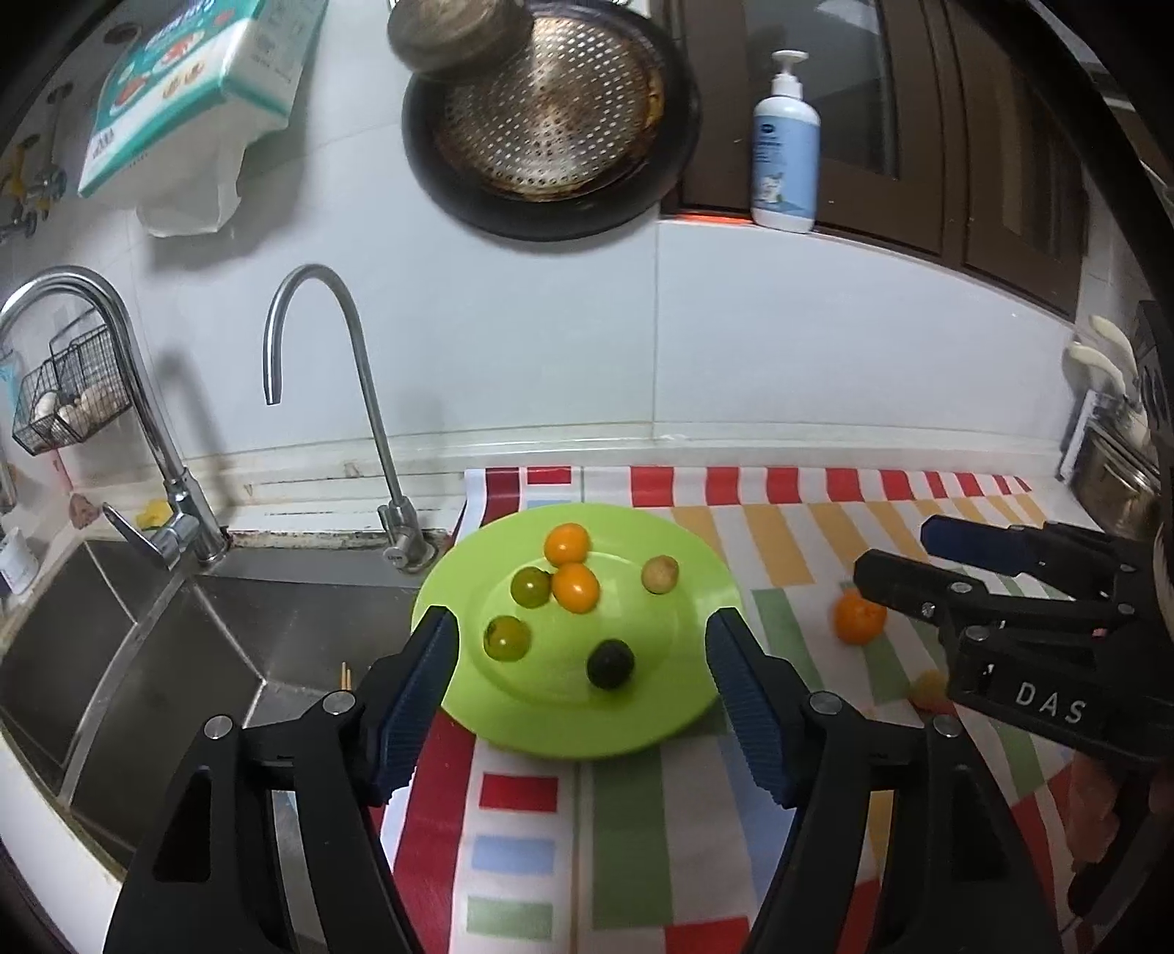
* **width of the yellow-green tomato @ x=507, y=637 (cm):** 3
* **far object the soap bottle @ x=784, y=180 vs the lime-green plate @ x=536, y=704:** soap bottle
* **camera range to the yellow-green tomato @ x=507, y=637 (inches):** 10
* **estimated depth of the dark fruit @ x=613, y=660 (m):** 0.24
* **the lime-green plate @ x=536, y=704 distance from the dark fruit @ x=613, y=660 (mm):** 52
